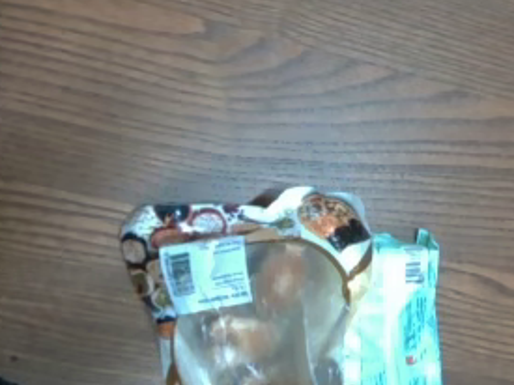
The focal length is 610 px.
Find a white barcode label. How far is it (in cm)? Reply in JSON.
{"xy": [202, 266], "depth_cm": 34.1}
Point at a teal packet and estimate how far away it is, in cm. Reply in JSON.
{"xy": [389, 350], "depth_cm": 37.3}
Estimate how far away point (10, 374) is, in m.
0.34
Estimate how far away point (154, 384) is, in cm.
36.0
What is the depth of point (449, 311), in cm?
41.0
